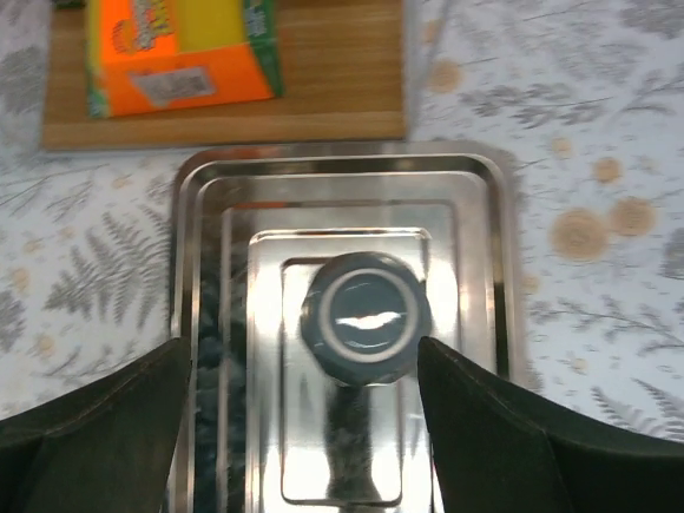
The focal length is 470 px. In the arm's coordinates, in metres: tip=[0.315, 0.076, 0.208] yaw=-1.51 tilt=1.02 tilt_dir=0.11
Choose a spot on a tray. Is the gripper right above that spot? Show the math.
Tray: pixel (342, 58)
Where the gripper would land: (319, 351)
Error right in the image ~ 0.013 m
Error up in the image ~ 0.226 m
Image right, in the arm's axes = (cos(yaw), sin(yaw)) = (cos(-1.51), sin(-1.51)) = (0.061, -0.998)
Image up, in the arm's axes = (-sin(yaw), cos(yaw)) = (0.998, 0.061)
Move = error right * image right + error up * image up = 0.013 * (0.061, -0.998) + 0.226 * (0.998, 0.061) = (0.226, 0.001) m
Target = tip + move = (0.315, 0.076) + (0.226, 0.001) = (0.541, 0.077) m
Length of the move = sqrt(0.226**2 + 0.001**2) = 0.226 m
Lined up (within 0.02 m)? 0.226 >= 0.02, so no
